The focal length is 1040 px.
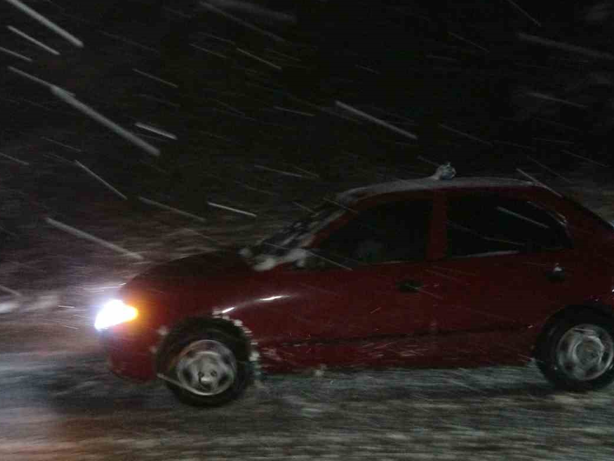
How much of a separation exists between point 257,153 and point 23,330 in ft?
22.1

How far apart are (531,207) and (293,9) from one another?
11001 millimetres

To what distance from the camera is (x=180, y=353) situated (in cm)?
696

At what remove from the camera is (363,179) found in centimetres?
1505

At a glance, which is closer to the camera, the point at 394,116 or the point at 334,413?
the point at 334,413

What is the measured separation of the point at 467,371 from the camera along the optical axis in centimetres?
793

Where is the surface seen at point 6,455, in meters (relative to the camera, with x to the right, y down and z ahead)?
(-1.78, 1.33, 6.08)

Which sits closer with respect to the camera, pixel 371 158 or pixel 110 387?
pixel 110 387

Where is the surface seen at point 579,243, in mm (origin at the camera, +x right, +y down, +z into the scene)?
(1889, 88, 7245)

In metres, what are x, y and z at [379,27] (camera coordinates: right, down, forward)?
(1.19, -3.32, 17.03)

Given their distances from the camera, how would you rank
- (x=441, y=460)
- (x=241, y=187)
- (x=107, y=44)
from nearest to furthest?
(x=441, y=460)
(x=241, y=187)
(x=107, y=44)

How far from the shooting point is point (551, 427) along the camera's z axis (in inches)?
253

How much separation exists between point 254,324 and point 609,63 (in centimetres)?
833

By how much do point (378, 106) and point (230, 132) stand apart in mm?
2448

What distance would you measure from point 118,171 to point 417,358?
9030mm

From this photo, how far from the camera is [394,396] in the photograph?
7.23 meters

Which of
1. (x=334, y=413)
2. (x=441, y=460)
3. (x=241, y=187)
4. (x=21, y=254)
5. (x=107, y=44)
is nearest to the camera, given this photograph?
(x=441, y=460)

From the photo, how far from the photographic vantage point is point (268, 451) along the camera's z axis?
604 cm

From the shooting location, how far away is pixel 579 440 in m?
6.16

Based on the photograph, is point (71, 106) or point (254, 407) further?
point (71, 106)

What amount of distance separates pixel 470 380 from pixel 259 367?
1634mm

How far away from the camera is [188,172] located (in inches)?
598

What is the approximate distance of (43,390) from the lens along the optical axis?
25.0ft
